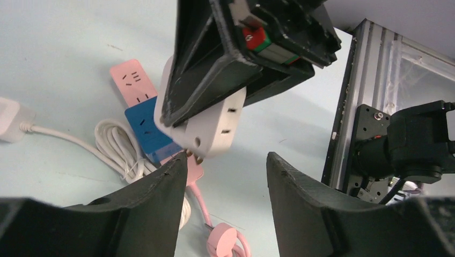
Moving straight from the camera at a steady speed, which of the white power strip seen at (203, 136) or the blue cube socket would be reached later?
the blue cube socket
After rotating the image 180 degrees, does the plug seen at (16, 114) appear to the left of the blue cube socket?
no
Suppose a lens blur is added that grows stronger with distance from the camera. Which of the white power strip or the plug would be less blurred?
the white power strip
If I rotate the picture 90 degrees clockwise, is the gripper below or above the plug?
below
Which direction, left or right, would the blue cube socket travel in this view if relocated farther from the gripper on the same side?
left
